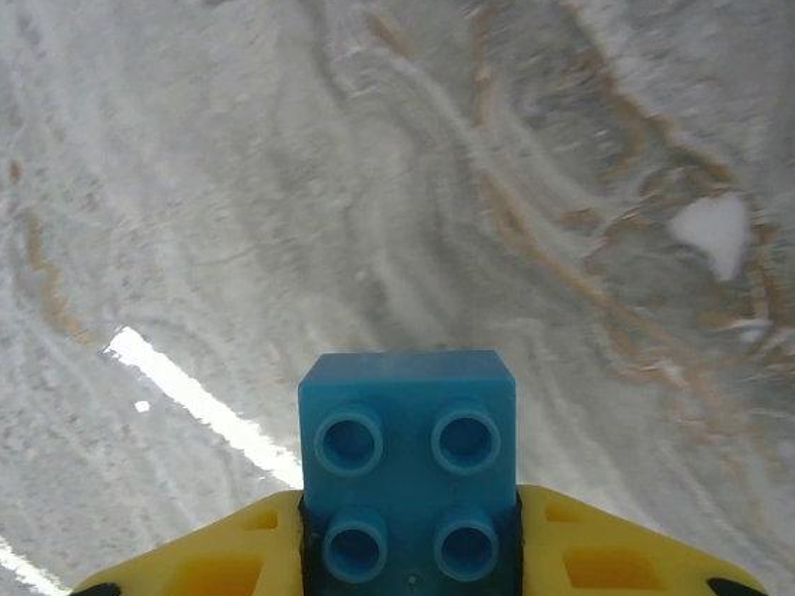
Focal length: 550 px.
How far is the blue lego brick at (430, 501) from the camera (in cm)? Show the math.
Real size ≈ 3.2 cm
Edges: (302, 505), (517, 499)
Size in pixels = √((517 - 302)² + (505 - 499)²) = 215 px
Distance = focal length · real size / size in pixels = 550 · 3.2 / 215 = 8.2 cm
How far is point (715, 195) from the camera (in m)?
0.136
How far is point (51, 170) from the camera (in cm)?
13.4
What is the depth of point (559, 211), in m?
0.137
